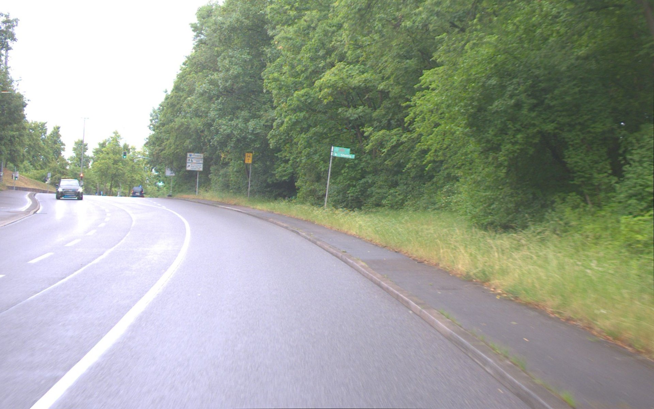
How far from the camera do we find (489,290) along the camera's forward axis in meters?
16.1

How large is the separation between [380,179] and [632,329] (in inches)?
1434

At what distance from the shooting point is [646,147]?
23.1 metres

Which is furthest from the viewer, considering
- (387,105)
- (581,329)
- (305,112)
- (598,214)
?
(305,112)

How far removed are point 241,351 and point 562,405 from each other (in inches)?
150

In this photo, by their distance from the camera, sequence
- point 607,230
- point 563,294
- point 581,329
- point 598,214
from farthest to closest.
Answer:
point 598,214, point 607,230, point 563,294, point 581,329

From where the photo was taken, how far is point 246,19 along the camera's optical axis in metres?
72.4

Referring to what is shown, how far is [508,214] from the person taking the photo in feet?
87.8

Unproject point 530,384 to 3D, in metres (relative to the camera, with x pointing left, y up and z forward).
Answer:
(-1.51, -1.34, 8.57)

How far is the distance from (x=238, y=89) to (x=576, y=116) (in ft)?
171

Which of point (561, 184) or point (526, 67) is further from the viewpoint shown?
point (561, 184)

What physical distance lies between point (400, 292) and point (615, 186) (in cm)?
839

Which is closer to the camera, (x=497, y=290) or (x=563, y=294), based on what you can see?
(x=563, y=294)

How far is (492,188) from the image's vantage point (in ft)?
95.8

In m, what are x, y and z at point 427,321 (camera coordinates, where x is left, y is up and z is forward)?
(-1.14, -1.34, 13.04)

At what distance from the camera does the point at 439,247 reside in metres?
22.0

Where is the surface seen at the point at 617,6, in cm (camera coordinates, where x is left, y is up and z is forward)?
(-598, 394, 2386)

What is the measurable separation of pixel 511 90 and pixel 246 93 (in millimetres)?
50249

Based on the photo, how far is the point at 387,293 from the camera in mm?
16337

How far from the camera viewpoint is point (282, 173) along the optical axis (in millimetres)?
72803

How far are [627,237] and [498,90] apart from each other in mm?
5352

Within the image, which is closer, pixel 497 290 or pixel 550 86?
pixel 497 290

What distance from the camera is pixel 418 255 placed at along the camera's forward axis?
2338 cm
